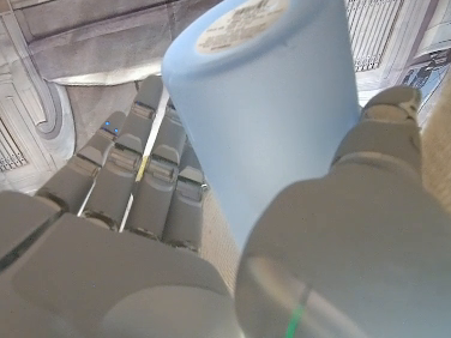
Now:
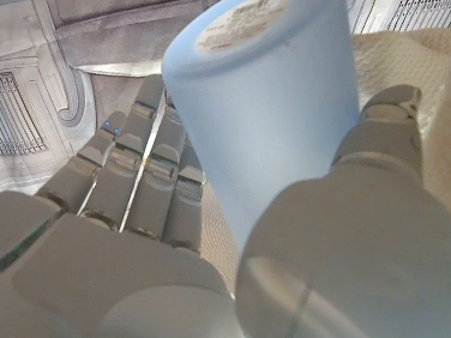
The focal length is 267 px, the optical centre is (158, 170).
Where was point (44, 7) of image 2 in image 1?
[15, 25]
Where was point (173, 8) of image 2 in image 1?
[140, 18]
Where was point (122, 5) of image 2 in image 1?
[91, 17]
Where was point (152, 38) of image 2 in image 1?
[123, 47]
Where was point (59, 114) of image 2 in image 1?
[37, 127]
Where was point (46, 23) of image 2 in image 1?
[17, 40]
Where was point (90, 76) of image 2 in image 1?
[65, 87]
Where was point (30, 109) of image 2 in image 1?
[8, 125]
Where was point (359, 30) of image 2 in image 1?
hidden
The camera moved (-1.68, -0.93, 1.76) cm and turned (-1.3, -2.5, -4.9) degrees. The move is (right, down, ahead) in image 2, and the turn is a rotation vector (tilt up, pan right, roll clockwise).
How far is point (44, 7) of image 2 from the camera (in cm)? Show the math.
In image 1: (15, 25)
Lens distortion: small, but non-square pixels can throw off triangulation
Depth by eye ≈ 49.1 cm
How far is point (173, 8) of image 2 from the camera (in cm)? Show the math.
In image 1: (140, 18)
Lens distortion: small, but non-square pixels can throw off triangulation
Depth by eye ≈ 50.9 cm
